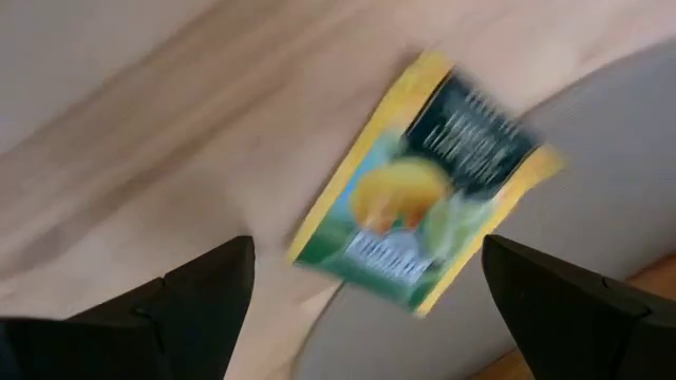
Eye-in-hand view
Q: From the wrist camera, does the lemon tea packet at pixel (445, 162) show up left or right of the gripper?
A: The lemon tea packet at pixel (445, 162)? right.
